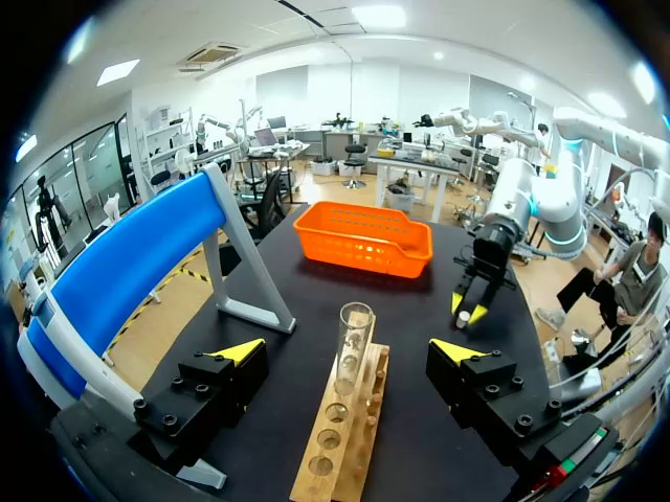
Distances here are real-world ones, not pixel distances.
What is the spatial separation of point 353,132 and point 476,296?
13.016ft

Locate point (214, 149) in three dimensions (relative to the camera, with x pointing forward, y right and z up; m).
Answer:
(2.609, -1.987, 1.711)

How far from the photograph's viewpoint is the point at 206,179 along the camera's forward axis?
0.661 ft

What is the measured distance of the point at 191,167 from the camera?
6.864 ft

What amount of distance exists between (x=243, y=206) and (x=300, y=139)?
173.46 inches

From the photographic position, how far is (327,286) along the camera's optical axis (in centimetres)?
44.5

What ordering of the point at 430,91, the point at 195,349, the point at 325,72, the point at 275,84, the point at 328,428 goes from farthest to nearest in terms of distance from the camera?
1. the point at 275,84
2. the point at 325,72
3. the point at 430,91
4. the point at 195,349
5. the point at 328,428

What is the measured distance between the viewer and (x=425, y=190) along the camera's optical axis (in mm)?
2749

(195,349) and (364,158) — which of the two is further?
(364,158)

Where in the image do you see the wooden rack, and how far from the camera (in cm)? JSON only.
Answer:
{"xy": [341, 443], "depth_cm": 15.5}

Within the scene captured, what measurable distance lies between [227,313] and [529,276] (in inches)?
93.00

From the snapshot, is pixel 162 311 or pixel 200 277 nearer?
pixel 162 311

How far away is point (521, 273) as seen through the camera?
65.09 inches

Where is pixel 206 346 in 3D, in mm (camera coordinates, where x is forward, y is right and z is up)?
(312, -241, -147)

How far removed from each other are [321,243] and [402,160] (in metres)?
1.338

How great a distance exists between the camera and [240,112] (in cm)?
443.9

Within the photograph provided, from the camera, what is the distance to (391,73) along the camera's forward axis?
3462 millimetres

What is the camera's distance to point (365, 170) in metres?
3.732
